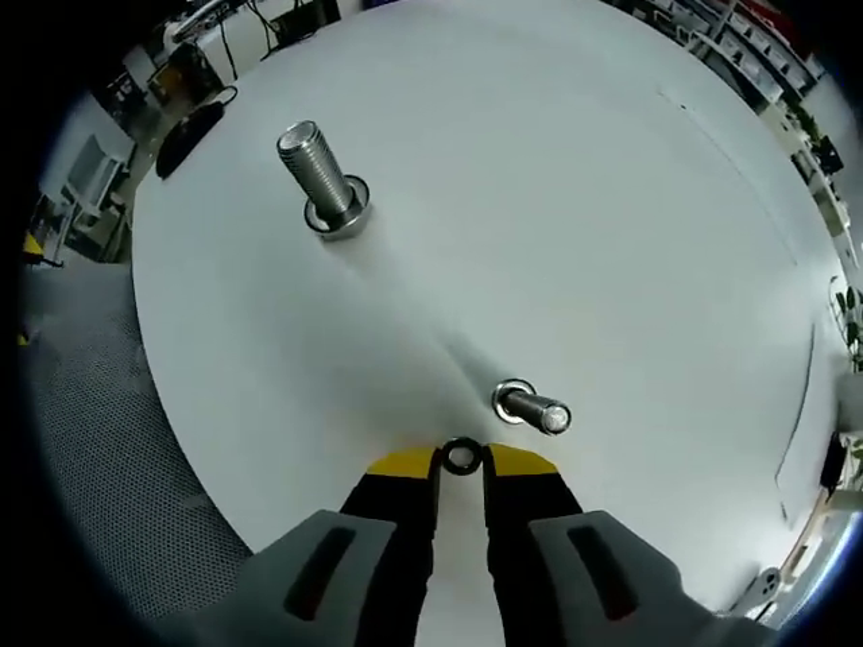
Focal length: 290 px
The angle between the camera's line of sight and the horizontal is 79 deg.
